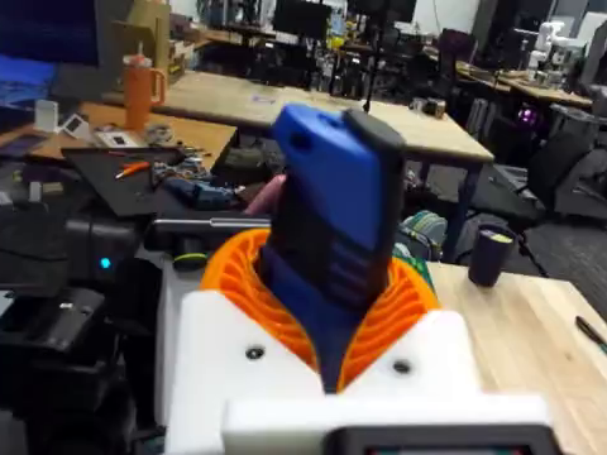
nearer to lens (the point at column 503, row 214 / the point at column 71, row 111) - The point at column 71, row 111.
camera range to the point at column 168, row 65 - 2.16 m.
lens-to-point at column 490, row 73 distance - 4.24 m.
the point at column 502, row 28 z distance from camera - 4.70 m.
the point at column 79, row 111 depth estimate - 1.69 m.
the point at column 63, row 109 depth - 1.65 m.
Euclidean distance the point at column 63, row 109 to the point at column 168, row 65 - 0.65 m.
